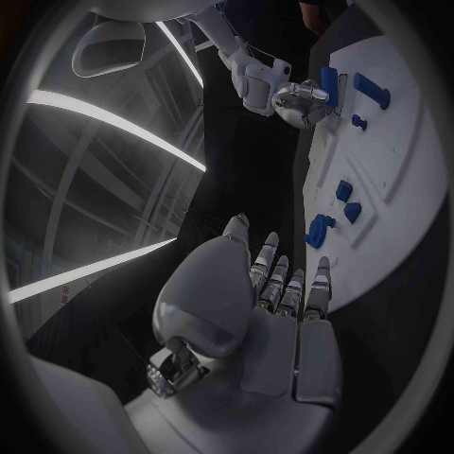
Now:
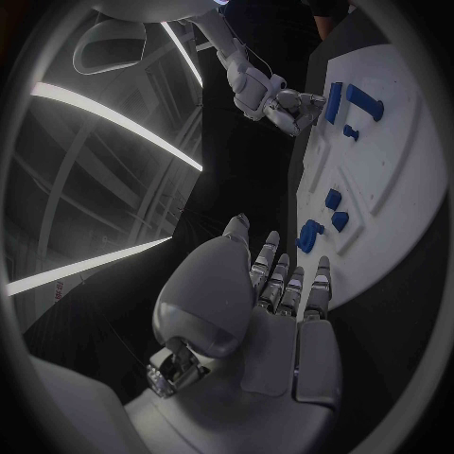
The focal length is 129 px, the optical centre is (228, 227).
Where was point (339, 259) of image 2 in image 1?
[352, 252]
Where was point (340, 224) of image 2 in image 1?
[352, 215]
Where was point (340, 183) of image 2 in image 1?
[349, 174]
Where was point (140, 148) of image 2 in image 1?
[143, 150]
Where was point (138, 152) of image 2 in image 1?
[141, 155]
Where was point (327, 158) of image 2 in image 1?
[335, 150]
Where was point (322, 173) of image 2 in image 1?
[329, 166]
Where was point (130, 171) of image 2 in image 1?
[133, 174]
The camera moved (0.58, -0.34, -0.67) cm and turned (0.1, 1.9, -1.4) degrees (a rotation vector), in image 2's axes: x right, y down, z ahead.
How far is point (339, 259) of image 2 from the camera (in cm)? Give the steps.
Match in image 1: (352, 252)
Lens distortion: too large to triangulate
Depth by eye: about 10.5 cm
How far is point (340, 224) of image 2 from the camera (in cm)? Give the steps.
Match in image 1: (352, 215)
Lens distortion: too large to triangulate
Depth by eye: about 10.1 cm
